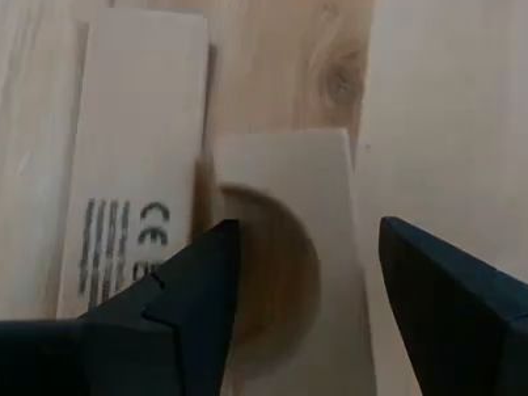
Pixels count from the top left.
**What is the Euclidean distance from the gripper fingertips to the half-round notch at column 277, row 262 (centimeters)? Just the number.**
1.0

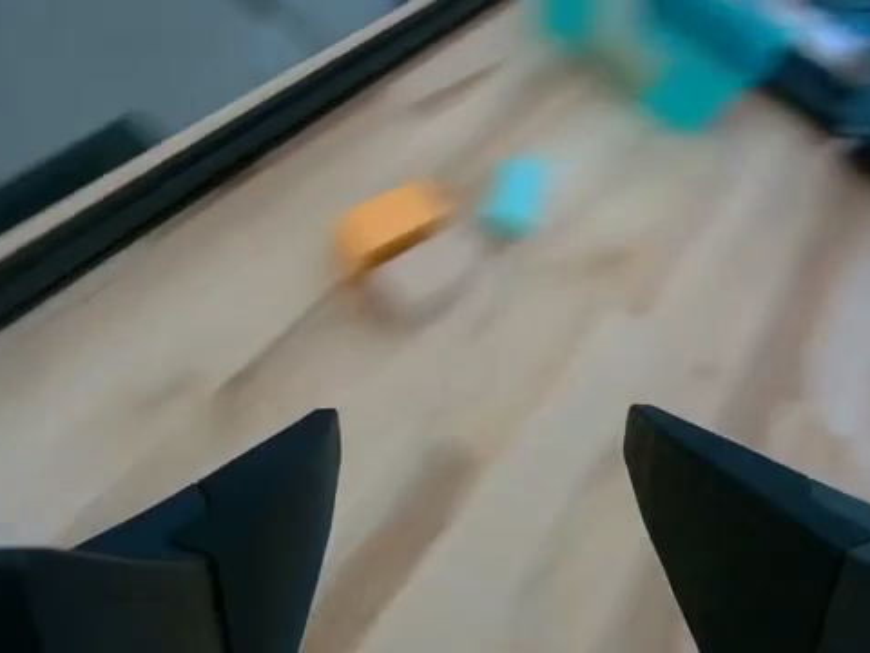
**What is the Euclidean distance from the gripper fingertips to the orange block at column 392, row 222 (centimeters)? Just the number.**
24.1

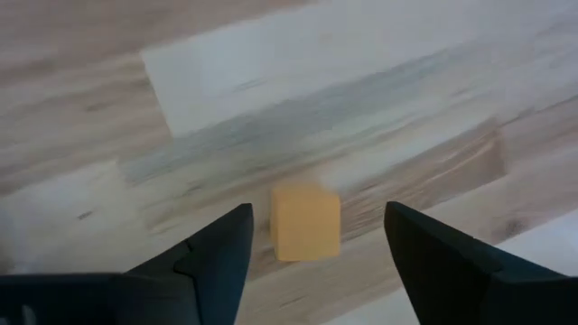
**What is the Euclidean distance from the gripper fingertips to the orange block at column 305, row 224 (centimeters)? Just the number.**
3.0

